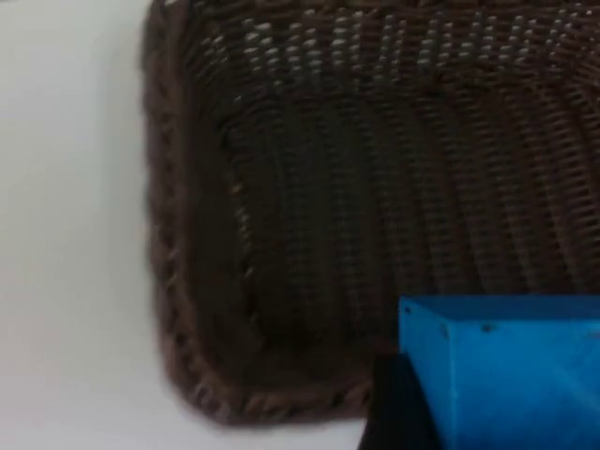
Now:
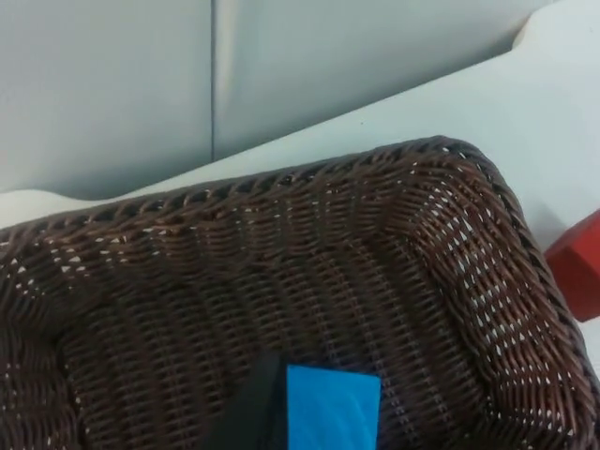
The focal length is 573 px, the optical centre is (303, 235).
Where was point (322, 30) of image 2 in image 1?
out of view
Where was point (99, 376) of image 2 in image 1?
[263, 166]
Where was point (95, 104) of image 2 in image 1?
out of view
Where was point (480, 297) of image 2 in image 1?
out of view
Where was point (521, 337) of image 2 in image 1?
out of view
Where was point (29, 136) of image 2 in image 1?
out of view
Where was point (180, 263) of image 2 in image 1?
[359, 63]
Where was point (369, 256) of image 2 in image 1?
[554, 100]
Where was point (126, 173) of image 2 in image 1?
out of view
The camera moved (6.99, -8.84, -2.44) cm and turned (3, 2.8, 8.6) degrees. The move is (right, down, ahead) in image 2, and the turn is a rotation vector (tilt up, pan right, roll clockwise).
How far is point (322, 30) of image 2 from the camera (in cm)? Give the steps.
Same point in image 1: out of view, so can't triangulate
Depth by eye ≈ 36.3 cm
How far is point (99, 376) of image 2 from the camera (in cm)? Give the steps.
Same point in image 1: (263, 166)
Lens distortion: small
With the camera's turn undone = (263, 166) rotated by (-3, -2.8, -8.6) degrees = (227, 205)
Shift in y = 205 - 376 = -171 px
Pixels from centre = 205 - 235 = -30 px
Depth = (focal length · move down - pixels from centre · move ahead) / shift = (573 · (-8.84) - (-30) · (-2.44)) / (-171) = (-5065.32 - 73.2) / (-171) = -5138.52 / (-171) = 30.0 cm
